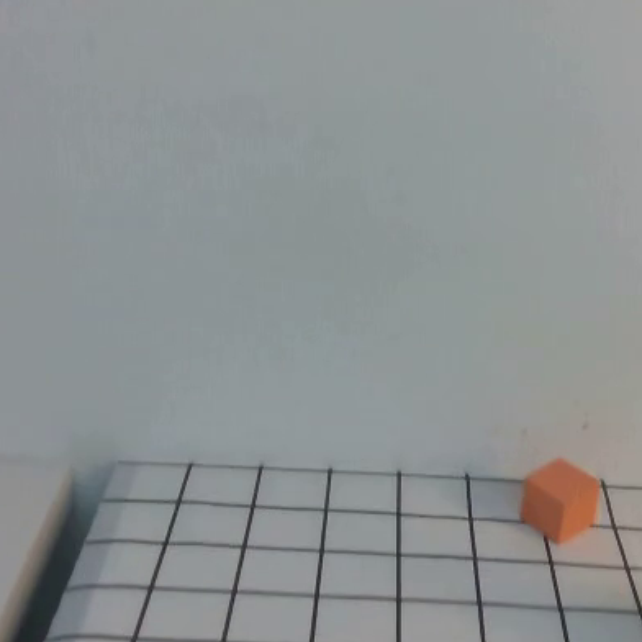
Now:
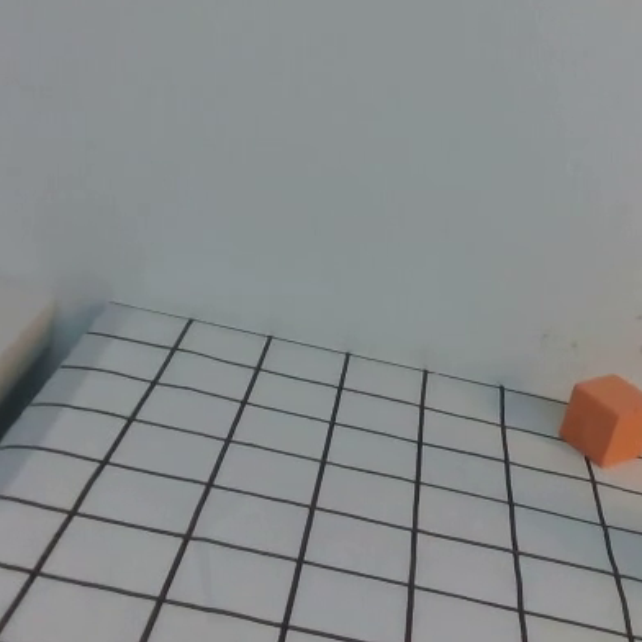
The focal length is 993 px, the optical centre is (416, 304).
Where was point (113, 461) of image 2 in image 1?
[141, 636]
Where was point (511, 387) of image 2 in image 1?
[475, 474]
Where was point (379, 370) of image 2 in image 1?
[358, 483]
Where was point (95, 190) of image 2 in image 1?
[87, 378]
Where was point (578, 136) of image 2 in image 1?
[491, 271]
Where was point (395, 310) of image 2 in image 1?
[363, 429]
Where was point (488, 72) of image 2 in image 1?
[403, 235]
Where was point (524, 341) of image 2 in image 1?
[479, 436]
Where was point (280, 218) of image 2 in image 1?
[249, 374]
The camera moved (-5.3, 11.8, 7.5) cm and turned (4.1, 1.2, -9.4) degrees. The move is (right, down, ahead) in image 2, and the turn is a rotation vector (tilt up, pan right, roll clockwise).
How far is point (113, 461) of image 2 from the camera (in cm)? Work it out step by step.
Match in image 1: (141, 636)
Lens distortion: small
Corrected for the turn = (141, 636) rotated by (-4.1, -1.2, 9.4) degrees = (53, 666)
Shift in y = 666 - 461 = 205 px
Pixels from centre = 666 - 304 = 362 px
Depth = (focal length × move down - pixels from centre × move ahead) / shift = (993 × 11.8 - 362 × 7.5) / 205 = (11717.4 - 2715) / 205 = 9002.4 / 205 = 43.9 cm
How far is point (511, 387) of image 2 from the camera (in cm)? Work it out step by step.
Match in image 1: (475, 474)
Lens distortion: small
Corrected for the turn = (475, 474) rotated by (-4.1, -1.2, 9.4) degrees = (420, 554)
Shift in y = 554 - 387 = 167 px
Pixels from centre = 554 - 304 = 250 px
Depth = (focal length × move down - pixels from centre × move ahead) / shift = (993 × 11.8 - 250 × 7.5) / 167 = (11717.4 - 1875) / 167 = 9842.4 / 167 = 58.9 cm
